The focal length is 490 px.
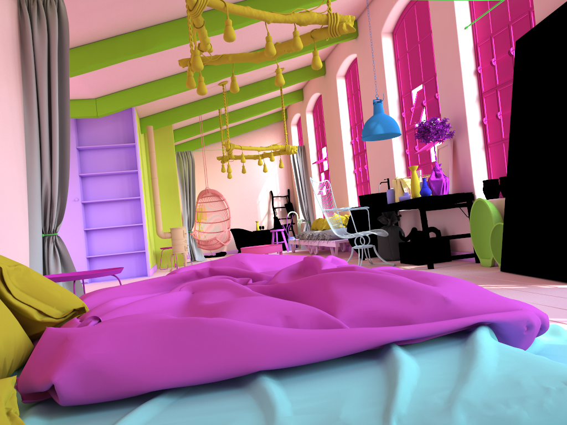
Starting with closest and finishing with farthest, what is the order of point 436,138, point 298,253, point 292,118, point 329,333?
point 329,333 → point 436,138 → point 298,253 → point 292,118

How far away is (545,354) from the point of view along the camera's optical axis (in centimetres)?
200

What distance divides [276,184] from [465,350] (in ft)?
43.7

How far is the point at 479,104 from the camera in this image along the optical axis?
5.72 metres

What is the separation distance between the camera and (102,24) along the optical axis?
546 centimetres

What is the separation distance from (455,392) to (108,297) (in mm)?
1497

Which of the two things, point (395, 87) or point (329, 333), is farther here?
point (395, 87)

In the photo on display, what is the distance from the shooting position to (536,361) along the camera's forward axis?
1.28 metres

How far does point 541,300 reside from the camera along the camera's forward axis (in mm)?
3119

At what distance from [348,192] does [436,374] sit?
8818mm

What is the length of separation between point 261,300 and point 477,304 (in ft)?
2.34

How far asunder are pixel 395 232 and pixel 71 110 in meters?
5.27

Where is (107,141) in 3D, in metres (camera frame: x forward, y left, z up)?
(8.71, 3.13, 1.35)

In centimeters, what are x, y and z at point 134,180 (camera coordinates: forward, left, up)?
(877, 267, 68)

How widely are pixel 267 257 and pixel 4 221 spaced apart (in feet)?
6.19

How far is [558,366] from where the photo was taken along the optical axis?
1.24 metres

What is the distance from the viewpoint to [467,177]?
18.9 feet

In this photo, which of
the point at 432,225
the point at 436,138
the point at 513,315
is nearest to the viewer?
the point at 513,315

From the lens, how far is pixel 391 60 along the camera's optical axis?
25.4 ft

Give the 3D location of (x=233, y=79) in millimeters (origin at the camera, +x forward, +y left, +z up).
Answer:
(5122, 523, 1448)

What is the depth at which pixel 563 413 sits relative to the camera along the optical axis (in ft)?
3.62

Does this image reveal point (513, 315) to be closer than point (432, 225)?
Yes

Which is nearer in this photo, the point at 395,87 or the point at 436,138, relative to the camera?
the point at 436,138
